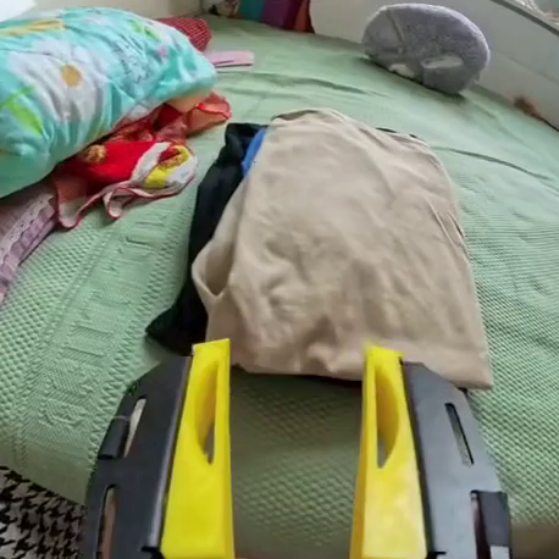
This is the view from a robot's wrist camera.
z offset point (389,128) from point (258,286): 0.46 m
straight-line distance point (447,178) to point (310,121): 0.20 m
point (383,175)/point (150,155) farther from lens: point (150,155)
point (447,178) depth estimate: 0.45 m
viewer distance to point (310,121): 0.45 m
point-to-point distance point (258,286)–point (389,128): 0.63 m
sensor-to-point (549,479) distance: 0.26 m
